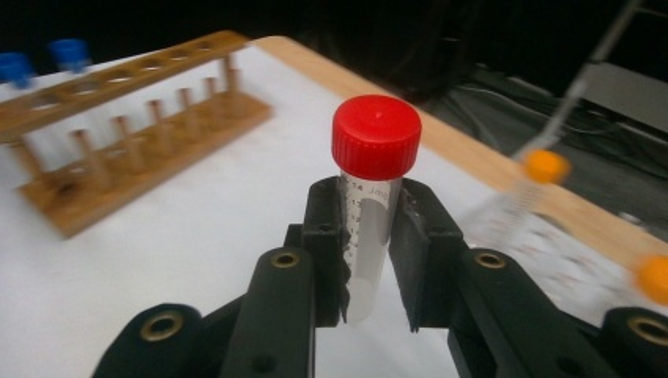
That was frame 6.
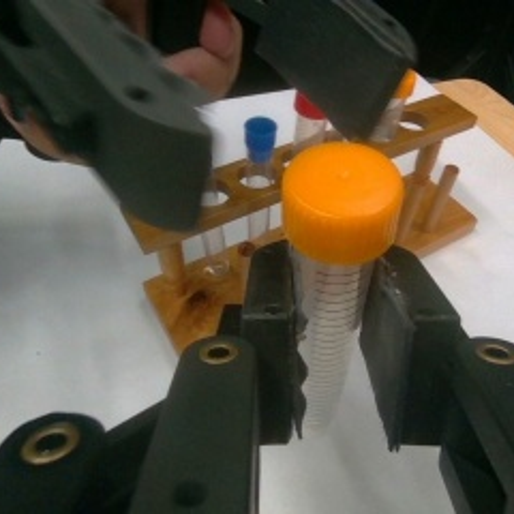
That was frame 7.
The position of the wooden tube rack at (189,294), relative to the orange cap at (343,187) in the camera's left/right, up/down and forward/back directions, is 6.7 cm left, 3.3 cm down and 22.7 cm forward.
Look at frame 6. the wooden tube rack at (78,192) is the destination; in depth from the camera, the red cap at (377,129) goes farther
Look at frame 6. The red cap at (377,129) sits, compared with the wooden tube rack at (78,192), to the right in the photo.
